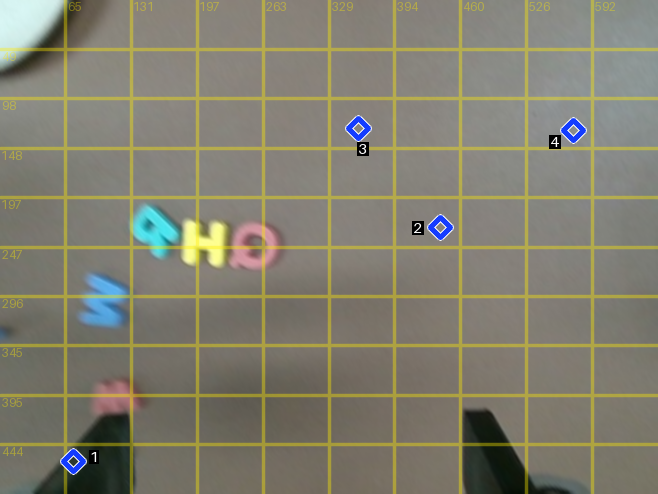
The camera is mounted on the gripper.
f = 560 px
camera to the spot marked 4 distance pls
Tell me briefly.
The distance from the camera to the spot marked 4 is 35.8 centimeters.
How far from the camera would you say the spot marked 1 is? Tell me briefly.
The depth of the spot marked 1 is 12.5 centimeters.
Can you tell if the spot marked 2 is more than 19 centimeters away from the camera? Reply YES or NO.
YES
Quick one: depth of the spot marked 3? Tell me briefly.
The distance between the lens and the spot marked 3 is 38.6 centimeters.
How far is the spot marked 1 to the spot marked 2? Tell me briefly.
Measured in 3D, the distance from the spot marked 1 to the spot marked 2 is 29.4 centimeters.
